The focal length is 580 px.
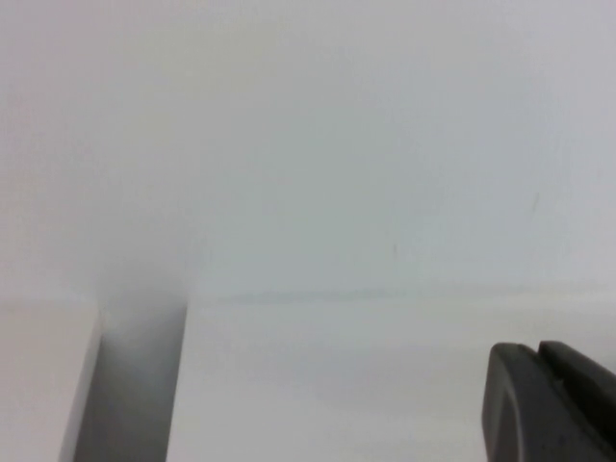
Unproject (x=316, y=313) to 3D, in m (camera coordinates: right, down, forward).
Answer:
(0.011, 0.073, 0.571)

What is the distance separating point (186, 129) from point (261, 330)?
7.78 inches

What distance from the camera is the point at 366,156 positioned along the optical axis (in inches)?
18.65

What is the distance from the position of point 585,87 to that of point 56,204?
43.5cm

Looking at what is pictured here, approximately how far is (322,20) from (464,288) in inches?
10.61

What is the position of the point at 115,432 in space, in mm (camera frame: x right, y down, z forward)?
(-199, 204, 616)

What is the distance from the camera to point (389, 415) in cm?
44.5

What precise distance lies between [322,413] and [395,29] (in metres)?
0.292

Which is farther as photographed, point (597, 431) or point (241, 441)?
point (241, 441)

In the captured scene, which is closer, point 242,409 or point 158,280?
point 242,409

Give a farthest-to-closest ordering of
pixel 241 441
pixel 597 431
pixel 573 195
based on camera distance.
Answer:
pixel 573 195 > pixel 241 441 > pixel 597 431

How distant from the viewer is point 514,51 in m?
0.435

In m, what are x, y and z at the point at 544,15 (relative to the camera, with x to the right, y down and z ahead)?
(0.173, -0.161, 0.423)

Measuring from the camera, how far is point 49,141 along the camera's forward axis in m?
0.465

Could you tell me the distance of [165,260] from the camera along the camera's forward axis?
520 millimetres

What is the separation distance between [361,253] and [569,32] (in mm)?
236

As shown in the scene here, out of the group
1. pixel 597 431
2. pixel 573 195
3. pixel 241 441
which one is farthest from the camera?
pixel 573 195

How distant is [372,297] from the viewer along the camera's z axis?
54.4cm

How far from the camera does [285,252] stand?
517mm

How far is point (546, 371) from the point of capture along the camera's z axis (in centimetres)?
9.6

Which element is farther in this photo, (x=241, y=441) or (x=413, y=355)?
(x=413, y=355)

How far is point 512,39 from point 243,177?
23.1cm

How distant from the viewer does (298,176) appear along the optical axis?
482mm
